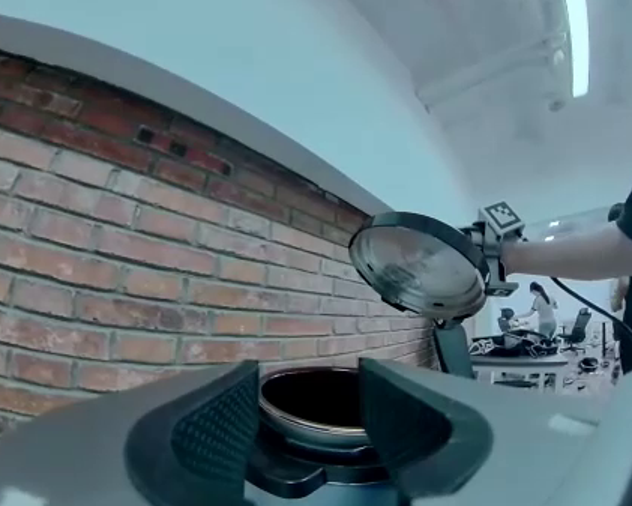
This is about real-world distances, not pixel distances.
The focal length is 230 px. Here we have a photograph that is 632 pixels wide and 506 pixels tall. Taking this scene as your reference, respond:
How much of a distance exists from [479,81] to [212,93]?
7.050ft

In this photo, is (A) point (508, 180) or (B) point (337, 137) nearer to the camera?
(B) point (337, 137)

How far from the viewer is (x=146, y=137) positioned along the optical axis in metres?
0.37

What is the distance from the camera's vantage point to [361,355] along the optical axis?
73.5cm

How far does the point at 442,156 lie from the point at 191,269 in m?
2.00

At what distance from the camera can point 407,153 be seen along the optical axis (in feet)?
3.34

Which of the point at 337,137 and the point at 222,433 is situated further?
the point at 337,137

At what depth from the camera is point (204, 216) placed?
17.62 inches

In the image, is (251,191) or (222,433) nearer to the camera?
(222,433)

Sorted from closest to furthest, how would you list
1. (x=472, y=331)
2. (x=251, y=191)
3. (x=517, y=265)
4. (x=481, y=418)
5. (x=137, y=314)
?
(x=481, y=418) → (x=517, y=265) → (x=137, y=314) → (x=251, y=191) → (x=472, y=331)

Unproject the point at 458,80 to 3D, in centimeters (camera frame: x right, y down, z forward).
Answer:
(117.2, -141.1, 140.0)

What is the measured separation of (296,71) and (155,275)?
61.4 cm

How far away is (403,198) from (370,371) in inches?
33.80

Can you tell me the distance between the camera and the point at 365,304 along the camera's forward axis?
796 mm

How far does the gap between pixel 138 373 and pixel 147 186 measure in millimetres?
347

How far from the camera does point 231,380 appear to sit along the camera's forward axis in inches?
3.54

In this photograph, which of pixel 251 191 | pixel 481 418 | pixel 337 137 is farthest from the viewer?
pixel 337 137

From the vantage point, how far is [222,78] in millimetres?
358

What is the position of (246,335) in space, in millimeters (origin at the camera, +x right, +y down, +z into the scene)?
(-152, 183, 471)

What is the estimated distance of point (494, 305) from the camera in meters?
2.35

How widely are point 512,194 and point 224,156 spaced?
3.35 m

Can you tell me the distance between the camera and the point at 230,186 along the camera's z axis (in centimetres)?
49.8

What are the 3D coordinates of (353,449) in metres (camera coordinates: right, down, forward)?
(0.030, 0.157, 0.147)
